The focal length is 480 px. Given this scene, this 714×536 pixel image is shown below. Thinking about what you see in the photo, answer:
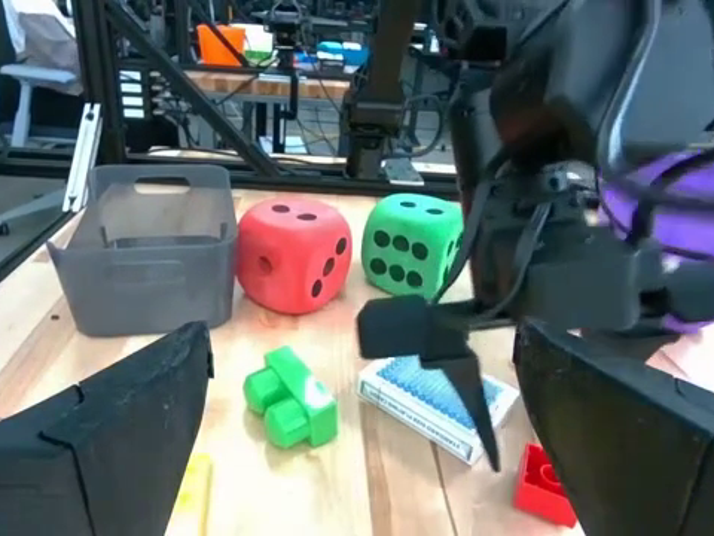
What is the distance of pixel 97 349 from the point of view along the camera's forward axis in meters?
0.355

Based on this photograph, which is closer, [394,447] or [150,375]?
[150,375]

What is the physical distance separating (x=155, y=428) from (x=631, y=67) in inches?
7.31

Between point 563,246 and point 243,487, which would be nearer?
point 563,246

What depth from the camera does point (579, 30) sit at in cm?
17.1

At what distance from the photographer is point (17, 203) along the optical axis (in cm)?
233.0

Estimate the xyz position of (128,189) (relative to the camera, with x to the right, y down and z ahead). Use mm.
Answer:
(-240, -82, 494)

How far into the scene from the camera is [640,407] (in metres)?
0.072

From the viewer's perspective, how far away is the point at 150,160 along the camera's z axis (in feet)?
2.224

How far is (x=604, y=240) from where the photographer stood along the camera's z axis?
8.04 inches

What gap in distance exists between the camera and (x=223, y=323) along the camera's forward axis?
40.2 cm

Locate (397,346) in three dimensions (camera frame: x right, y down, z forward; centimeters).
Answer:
(2.0, 3.9, 24.8)

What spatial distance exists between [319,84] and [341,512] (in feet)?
4.644

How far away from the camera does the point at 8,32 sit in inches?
76.44

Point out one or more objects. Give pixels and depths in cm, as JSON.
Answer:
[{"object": "blue-patterned picture card", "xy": [436, 398], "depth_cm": 32.3}]

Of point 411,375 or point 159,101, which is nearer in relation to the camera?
point 411,375

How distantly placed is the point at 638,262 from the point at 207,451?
0.248m

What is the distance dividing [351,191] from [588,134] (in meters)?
0.520
